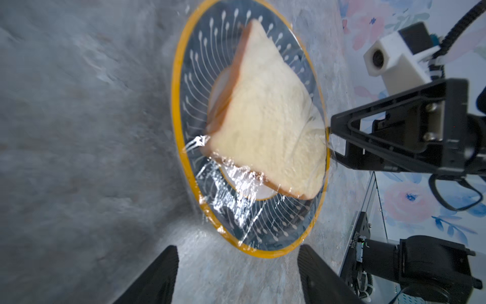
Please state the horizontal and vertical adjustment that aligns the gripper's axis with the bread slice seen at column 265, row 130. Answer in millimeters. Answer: 19 mm to the right, then 48 mm up
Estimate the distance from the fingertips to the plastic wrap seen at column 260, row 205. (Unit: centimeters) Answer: ~4 cm
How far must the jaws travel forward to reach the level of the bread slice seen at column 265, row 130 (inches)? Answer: ~2 in
